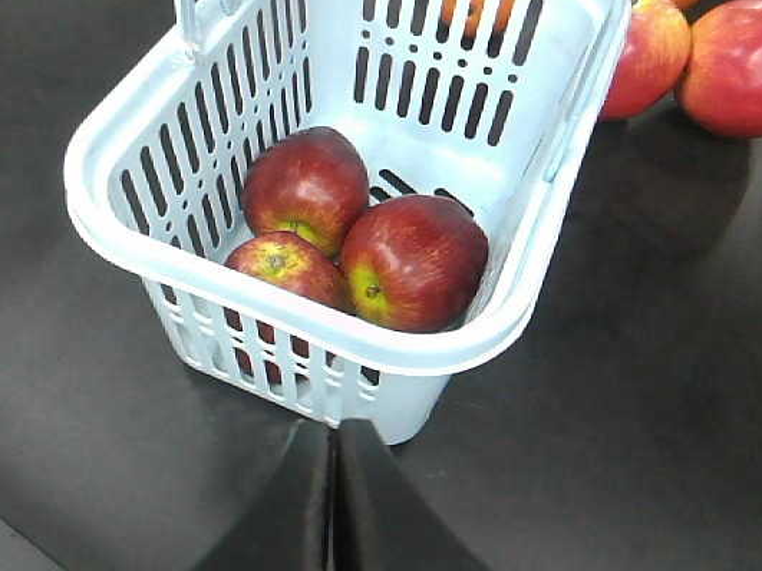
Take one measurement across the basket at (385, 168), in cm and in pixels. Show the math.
Real span ≈ 19.2 cm
Edge pixels: (123, 80), (560, 227)
Span in the image = sqrt((560 - 123)^2 + (227 - 80)^2) = 461 px
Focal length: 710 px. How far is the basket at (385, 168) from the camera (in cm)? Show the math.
Depth = focal length * real span / span in the image = 710 * 19.2 / 461 = 29.6 cm
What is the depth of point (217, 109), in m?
0.386
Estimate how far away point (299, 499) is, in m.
0.090
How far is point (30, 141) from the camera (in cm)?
50.2
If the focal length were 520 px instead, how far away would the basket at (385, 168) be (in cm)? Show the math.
Depth = focal length * real span / span in the image = 520 * 19.2 / 461 = 21.7 cm
